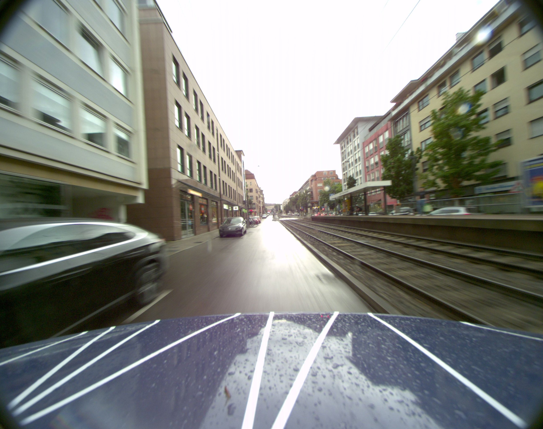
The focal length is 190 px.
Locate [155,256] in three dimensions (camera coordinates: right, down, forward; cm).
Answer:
(-234, 80, 380)

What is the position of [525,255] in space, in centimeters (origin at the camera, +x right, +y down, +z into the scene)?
(798, 121, 602)

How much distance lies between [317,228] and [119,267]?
1785 cm

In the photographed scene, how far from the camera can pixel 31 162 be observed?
506 cm

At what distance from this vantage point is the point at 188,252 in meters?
9.18

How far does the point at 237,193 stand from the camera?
1429 inches

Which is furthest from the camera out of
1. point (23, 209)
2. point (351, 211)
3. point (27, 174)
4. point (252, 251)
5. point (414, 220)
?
point (351, 211)

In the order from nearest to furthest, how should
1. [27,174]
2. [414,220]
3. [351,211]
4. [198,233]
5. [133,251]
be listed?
[133,251] → [27,174] → [414,220] → [198,233] → [351,211]

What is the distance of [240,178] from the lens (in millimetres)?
41681

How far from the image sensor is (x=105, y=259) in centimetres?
279

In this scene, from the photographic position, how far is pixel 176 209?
13.0 m

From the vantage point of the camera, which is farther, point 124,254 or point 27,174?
point 27,174

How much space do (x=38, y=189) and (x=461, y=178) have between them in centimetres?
2699

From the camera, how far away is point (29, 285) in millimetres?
1843

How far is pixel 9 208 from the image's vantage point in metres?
5.25

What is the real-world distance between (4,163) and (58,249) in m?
5.09

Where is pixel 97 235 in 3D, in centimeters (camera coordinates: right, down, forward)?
(-257, 28, 279)

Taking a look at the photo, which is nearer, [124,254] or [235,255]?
[124,254]

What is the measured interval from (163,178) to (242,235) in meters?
6.65

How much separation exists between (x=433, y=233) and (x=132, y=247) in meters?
12.8

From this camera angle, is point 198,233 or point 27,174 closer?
point 27,174

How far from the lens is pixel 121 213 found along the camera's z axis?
31.2 ft

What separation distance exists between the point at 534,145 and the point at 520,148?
79 centimetres
